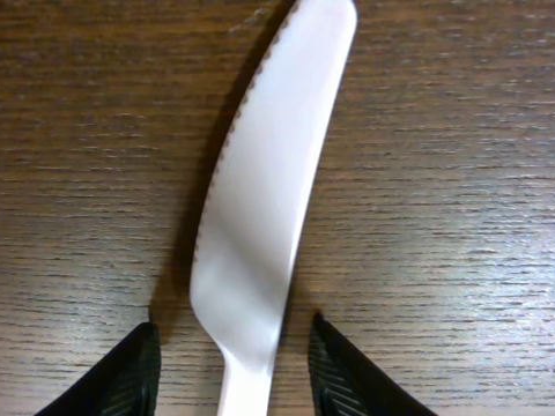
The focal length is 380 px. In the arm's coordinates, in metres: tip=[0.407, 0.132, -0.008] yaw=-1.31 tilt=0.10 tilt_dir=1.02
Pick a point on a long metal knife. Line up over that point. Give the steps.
Long metal knife: pixel (252, 218)
Going straight down, the gripper lands at: (232, 341)
Gap right in the picture ≈ 0.004 m
Gap up in the picture ≈ 0.034 m
Picture right, in the arm's axes = (cos(yaw), sin(yaw)) = (cos(-1.31), sin(-1.31)) = (0.258, -0.966)
Picture up, in the arm's axes = (-sin(yaw), cos(yaw)) = (0.966, 0.258)
Move = gap right × picture right + gap up × picture up = 0.004 × (0.258, -0.966) + 0.034 × (0.966, 0.258) = (0.034, 0.005) m
Target = tip + move = (0.407, 0.132) + (0.034, 0.005) = (0.441, 0.137) m
Distance to move = √(0.034² + 0.005²) = 0.034 m
Lined up to begin with (within 0.02 m)? 0.034 ≥ 0.02, so no
